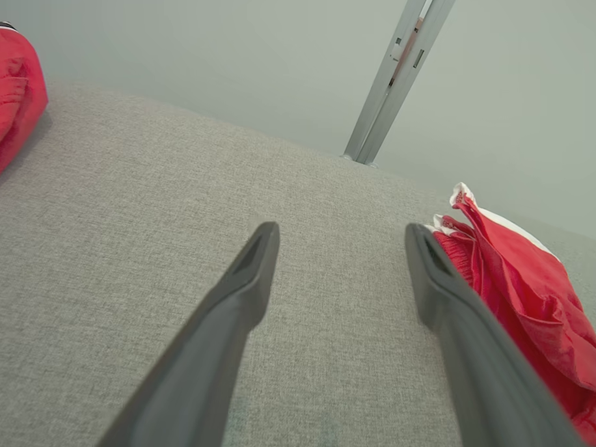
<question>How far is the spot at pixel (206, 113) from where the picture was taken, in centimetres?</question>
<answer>69.5 centimetres or so.</answer>
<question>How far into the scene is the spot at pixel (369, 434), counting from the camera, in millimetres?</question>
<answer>Roughly 167 millimetres from the viewpoint.</answer>
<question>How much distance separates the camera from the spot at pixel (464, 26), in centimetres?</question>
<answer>Roughly 54.9 centimetres.</answer>
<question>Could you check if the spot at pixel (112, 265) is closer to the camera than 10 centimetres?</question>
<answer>No.</answer>
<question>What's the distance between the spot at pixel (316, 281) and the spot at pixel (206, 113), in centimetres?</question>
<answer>About 58.0 centimetres.</answer>
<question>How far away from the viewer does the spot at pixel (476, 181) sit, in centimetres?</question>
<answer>The spot at pixel (476, 181) sits about 74.8 centimetres away.</answer>
